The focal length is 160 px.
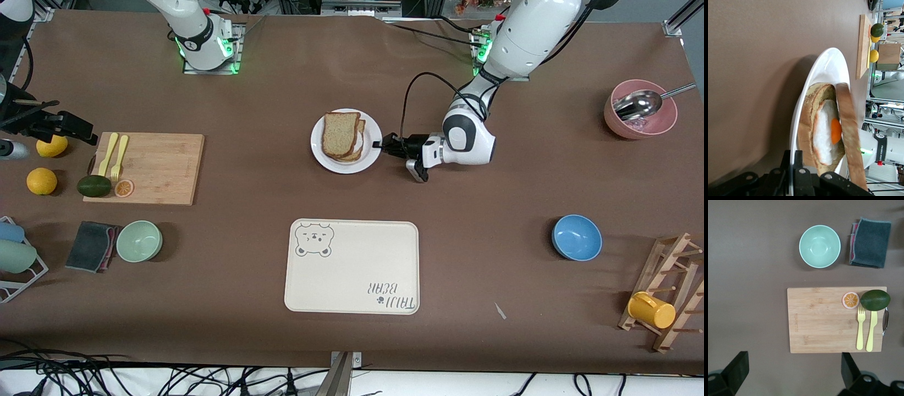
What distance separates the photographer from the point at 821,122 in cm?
19.0

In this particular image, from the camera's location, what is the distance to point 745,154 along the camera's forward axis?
0.121 metres

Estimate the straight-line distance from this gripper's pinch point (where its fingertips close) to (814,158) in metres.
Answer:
0.025

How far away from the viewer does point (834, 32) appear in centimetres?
30.5

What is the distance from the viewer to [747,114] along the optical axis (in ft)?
0.388

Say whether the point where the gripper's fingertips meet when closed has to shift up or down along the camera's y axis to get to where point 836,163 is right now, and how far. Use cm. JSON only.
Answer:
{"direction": "down", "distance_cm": 2.4}

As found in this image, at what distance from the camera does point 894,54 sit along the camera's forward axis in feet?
8.364

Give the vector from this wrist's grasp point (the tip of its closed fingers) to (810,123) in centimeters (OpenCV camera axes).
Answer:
(1.8, -3.6, 1.4)

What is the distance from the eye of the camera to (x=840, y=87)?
21.3cm

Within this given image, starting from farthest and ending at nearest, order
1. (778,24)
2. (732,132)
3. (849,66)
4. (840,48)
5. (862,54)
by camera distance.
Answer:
(862,54) > (849,66) > (840,48) > (778,24) > (732,132)

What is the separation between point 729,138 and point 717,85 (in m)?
0.037

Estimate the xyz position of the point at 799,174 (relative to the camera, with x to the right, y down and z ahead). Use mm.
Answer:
(-4, 55, 113)

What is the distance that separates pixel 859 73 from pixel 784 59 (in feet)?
1.827

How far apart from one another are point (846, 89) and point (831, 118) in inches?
1.66

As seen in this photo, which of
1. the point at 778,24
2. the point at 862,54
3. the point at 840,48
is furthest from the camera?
the point at 862,54

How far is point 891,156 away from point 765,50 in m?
0.740

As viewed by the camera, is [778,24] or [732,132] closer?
[732,132]

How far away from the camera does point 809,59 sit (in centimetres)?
21.2

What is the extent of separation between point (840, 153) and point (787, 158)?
9.7cm

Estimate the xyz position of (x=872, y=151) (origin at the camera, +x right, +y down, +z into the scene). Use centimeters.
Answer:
(29.6, 23.6, 69.9)

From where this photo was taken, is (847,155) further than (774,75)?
Yes

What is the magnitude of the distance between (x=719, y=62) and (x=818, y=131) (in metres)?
0.127

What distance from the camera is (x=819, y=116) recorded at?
19.0 centimetres

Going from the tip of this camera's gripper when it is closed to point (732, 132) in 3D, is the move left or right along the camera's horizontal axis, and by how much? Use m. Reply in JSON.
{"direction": "left", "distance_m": 0.037}

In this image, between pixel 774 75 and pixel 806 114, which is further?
pixel 806 114

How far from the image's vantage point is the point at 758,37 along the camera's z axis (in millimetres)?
121

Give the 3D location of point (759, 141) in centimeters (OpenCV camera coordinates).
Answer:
(-4.0, 3.8, 13.5)
